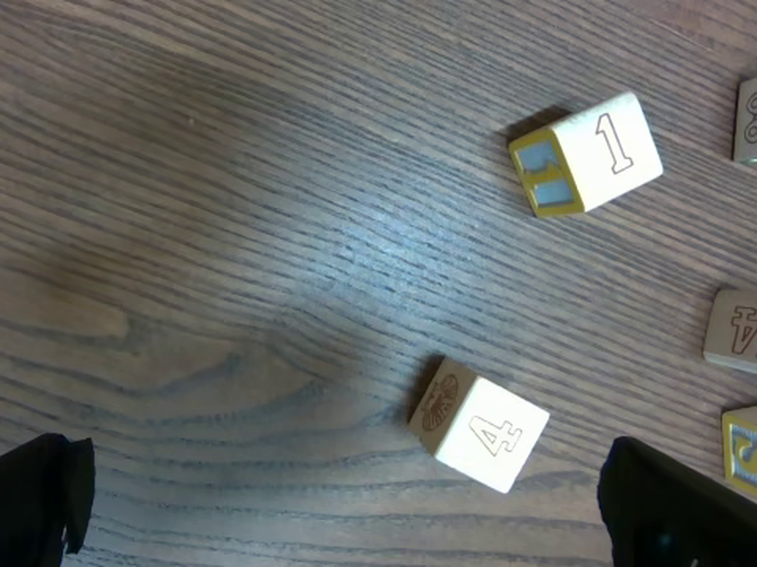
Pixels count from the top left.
From the fingertips, the distance to the pale block located at (477, 426) comes to 8.4 centimetres.
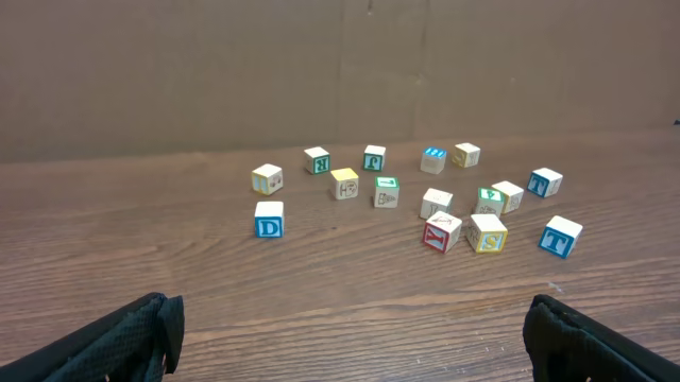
From the fingertips, the distance to the pale block located at (442, 224) comes to 29.8 centimetres.
